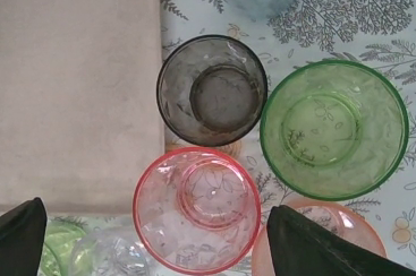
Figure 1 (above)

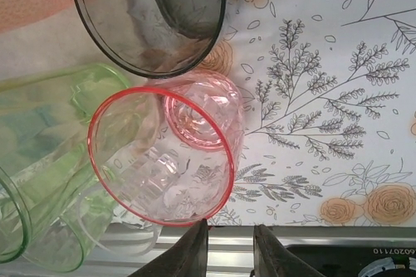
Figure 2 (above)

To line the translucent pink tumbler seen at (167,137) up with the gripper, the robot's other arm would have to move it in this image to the right.
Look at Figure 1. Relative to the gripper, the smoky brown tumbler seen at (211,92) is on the right.
